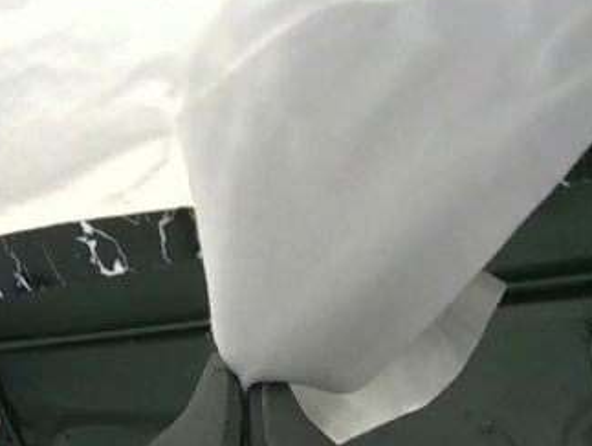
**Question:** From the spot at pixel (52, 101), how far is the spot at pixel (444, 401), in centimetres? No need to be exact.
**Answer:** about 24 centimetres

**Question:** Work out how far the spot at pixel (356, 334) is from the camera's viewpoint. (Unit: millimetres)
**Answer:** about 149 millimetres

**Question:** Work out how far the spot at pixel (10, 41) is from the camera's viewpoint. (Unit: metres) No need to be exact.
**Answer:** about 0.37 metres

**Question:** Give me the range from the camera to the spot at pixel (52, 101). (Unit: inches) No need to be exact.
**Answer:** about 14 inches

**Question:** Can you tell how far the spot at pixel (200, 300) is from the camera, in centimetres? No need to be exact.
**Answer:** about 38 centimetres

